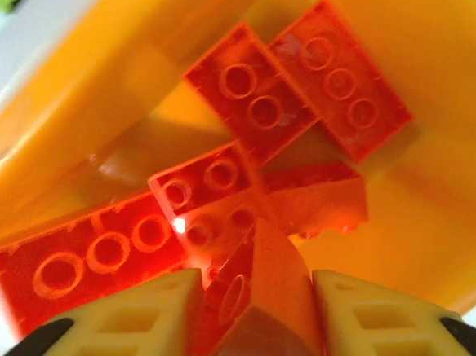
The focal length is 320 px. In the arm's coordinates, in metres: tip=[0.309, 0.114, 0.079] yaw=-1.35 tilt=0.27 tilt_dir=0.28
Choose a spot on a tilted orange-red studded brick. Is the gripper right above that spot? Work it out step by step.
Tilted orange-red studded brick: at (265, 250)
Going straight down, the gripper lands at: (255, 285)
Error right in the image: about 0.003 m
Error up in the image: about 0.014 m
Image right, in the arm's axes = (cos(yaw), sin(yaw)) = (cos(-1.35), sin(-1.35)) = (0.219, -0.976)
Image up, in the arm's axes = (-sin(yaw), cos(yaw)) = (0.976, 0.219)
Move = error right * image right + error up * image up = 0.003 * (0.219, -0.976) + 0.014 * (0.976, 0.219) = (0.014, 0.000) m
Goal = tip + move = (0.309, 0.114) + (0.014, 0.000) = (0.323, 0.114) m
Distance to move = sqrt(0.014^2 + 0.000^2) = 0.014 m
Lined up (within 0.02 m)? 0.014 < 0.02, so yes
